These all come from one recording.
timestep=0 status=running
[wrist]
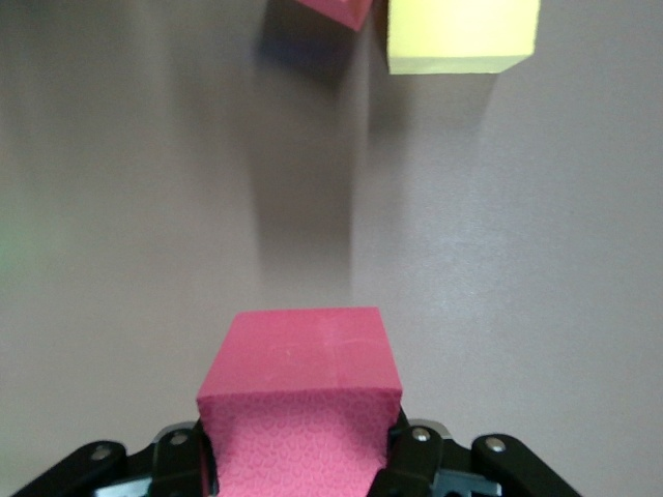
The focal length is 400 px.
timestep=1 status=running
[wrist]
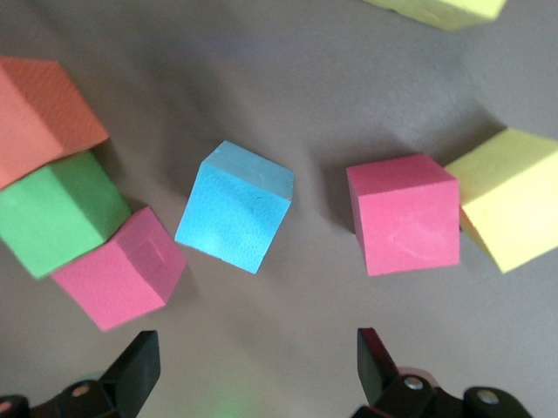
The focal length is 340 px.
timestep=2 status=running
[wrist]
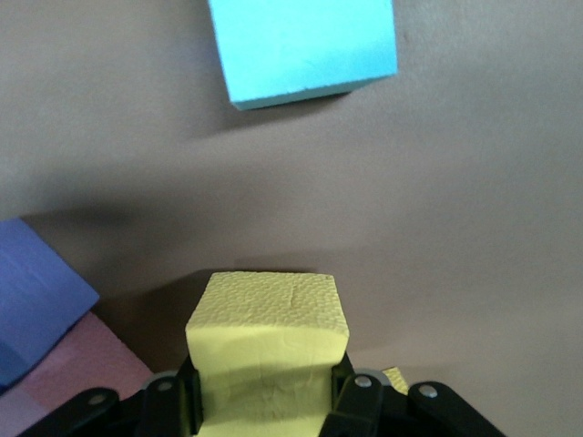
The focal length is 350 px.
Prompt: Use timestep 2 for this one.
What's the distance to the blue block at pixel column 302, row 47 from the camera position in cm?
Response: The blue block at pixel column 302, row 47 appears at a camera distance of 11.6 centimeters.

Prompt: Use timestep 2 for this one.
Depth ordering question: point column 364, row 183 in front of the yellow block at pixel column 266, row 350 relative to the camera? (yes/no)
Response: No.

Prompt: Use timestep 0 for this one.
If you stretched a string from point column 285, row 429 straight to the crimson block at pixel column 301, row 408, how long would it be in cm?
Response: The Euclidean distance from point column 285, row 429 to the crimson block at pixel column 301, row 408 measures 0.8 centimeters.

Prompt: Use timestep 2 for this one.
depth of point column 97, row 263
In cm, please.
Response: The camera is separated from point column 97, row 263 by 19.1 centimeters.

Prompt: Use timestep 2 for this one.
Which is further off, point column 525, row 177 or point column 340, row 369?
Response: Between point column 525, row 177 and point column 340, row 369, the greater distance from the camera belongs to point column 525, row 177.

